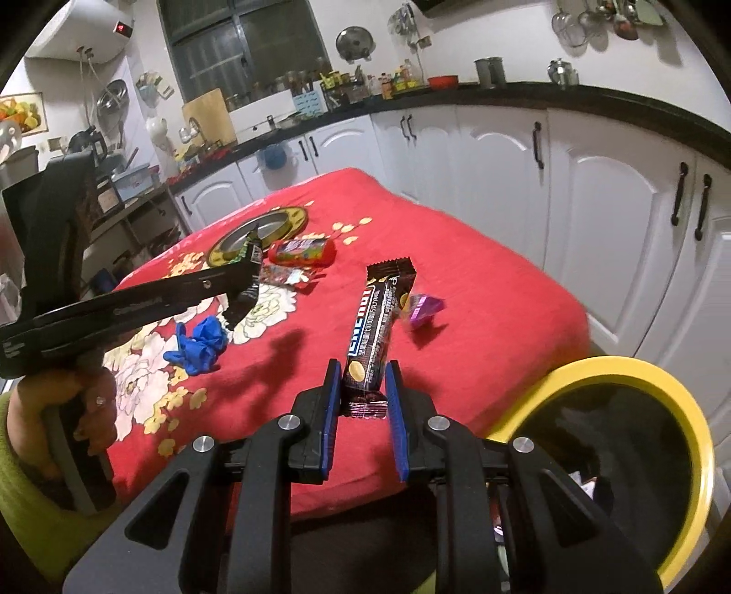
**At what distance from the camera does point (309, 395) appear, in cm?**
It's roughly 9.5 centimeters from the lens.

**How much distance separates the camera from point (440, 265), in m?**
Estimated at 0.273 meters.

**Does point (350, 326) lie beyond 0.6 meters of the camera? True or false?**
False.

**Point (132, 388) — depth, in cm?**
Approximately 24.4 centimeters.

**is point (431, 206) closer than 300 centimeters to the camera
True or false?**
True.

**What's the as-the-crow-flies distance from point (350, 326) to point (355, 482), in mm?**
roughly 132 millimeters

